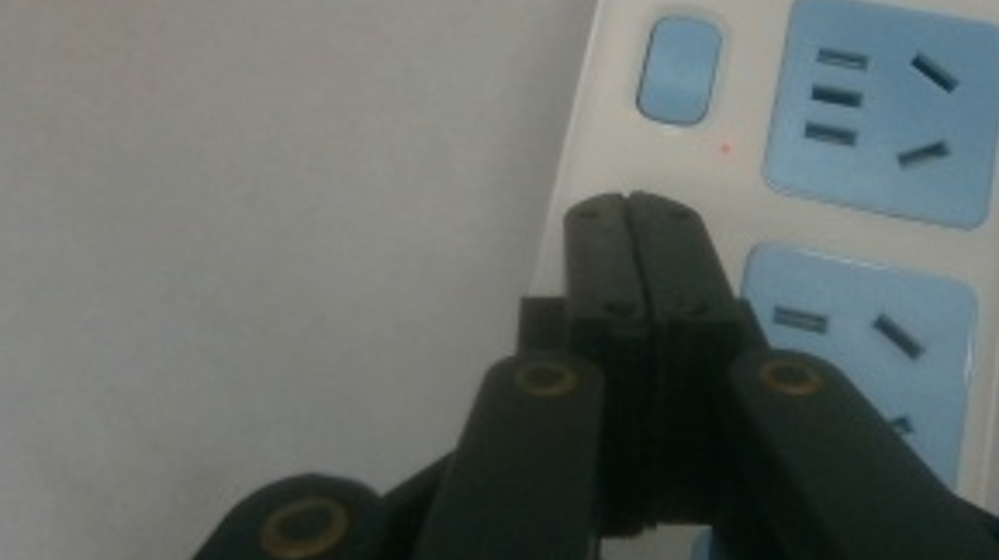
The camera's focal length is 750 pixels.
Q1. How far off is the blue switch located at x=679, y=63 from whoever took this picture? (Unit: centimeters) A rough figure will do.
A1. Around 12 centimeters.

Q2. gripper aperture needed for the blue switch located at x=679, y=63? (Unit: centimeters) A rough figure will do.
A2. It measures about 1 centimeter.

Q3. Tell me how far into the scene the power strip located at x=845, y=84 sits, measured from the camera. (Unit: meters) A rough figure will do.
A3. Close to 0.12 meters.

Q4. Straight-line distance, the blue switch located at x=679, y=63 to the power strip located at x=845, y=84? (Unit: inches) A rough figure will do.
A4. Estimated: 1 inch.

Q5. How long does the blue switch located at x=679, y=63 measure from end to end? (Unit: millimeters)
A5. It measures roughly 18 millimeters.

